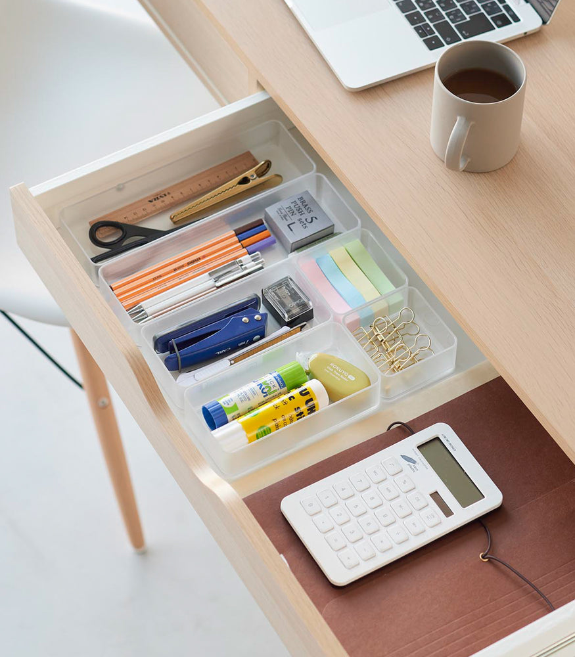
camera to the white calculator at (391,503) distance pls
Estimated at 1.11 metres.
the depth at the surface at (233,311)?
The depth is 1.21 metres.
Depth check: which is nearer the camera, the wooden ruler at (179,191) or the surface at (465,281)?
It's the surface at (465,281).
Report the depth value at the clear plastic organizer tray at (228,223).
It's 1.28 metres away.
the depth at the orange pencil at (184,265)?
About 1.24 metres.
